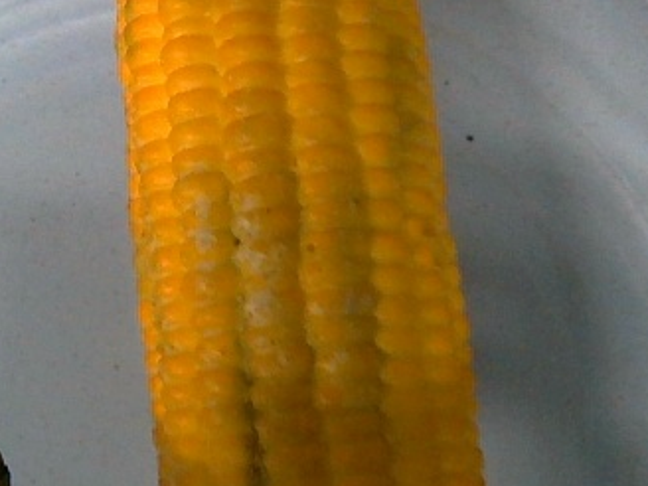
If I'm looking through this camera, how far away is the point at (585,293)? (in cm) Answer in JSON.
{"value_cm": 13.8}
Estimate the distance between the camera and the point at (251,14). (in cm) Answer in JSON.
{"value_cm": 9.5}
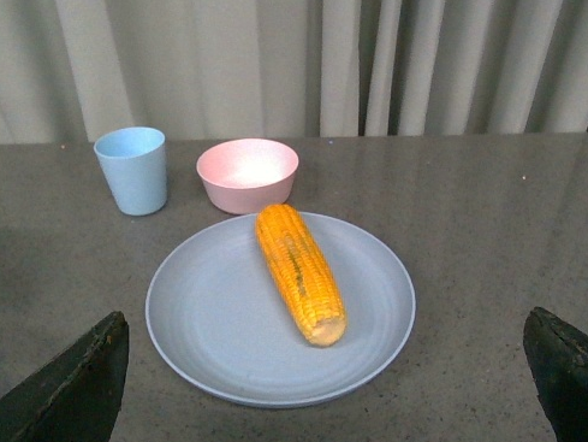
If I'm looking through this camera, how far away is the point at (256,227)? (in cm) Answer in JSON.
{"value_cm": 45.2}
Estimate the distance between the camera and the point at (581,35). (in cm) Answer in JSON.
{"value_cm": 64.4}
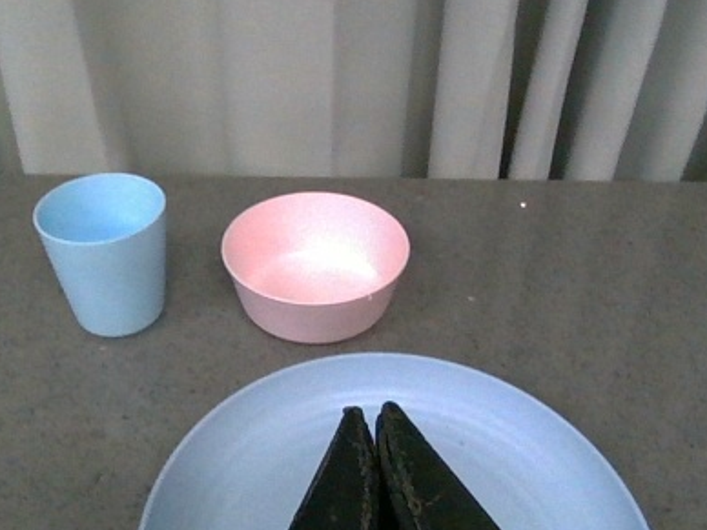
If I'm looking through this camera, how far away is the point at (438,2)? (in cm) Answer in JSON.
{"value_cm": 55.4}
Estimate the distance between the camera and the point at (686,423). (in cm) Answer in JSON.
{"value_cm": 41.1}
